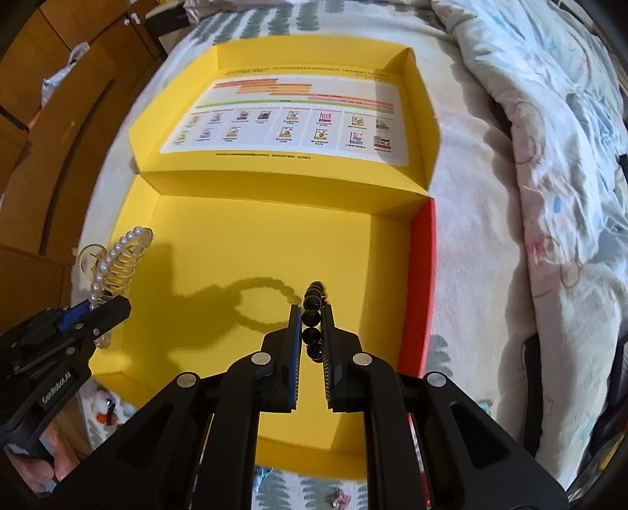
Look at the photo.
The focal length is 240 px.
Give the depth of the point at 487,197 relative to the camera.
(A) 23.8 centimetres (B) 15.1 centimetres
A
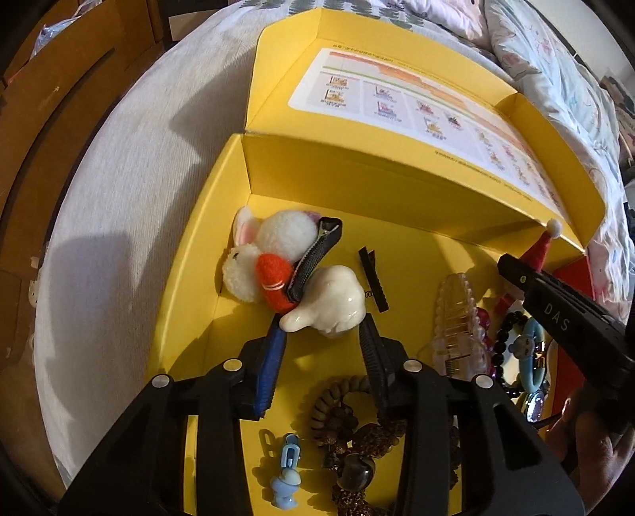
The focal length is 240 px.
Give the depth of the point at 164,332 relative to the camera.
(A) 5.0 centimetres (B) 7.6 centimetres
B
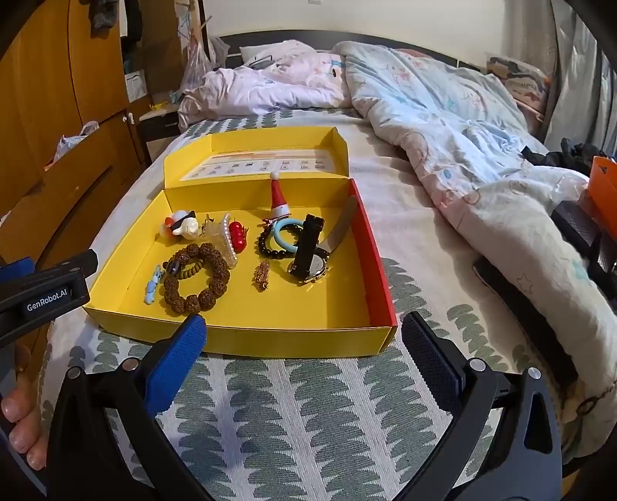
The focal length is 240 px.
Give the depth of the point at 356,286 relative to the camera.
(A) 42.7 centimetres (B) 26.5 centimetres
B
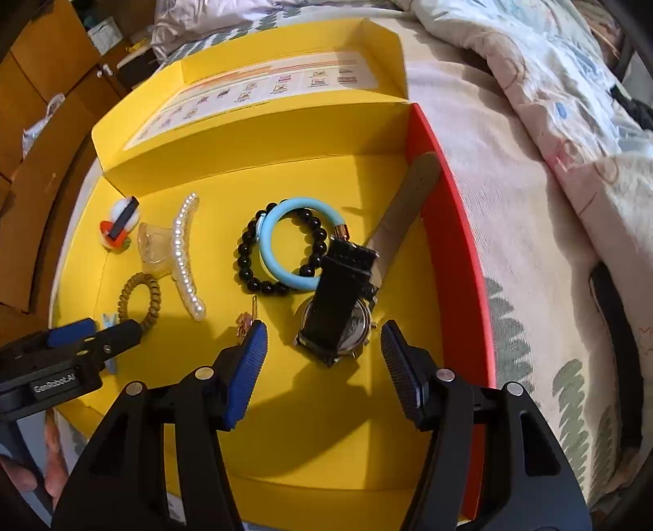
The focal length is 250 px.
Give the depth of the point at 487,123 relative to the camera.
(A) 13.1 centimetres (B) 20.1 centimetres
B
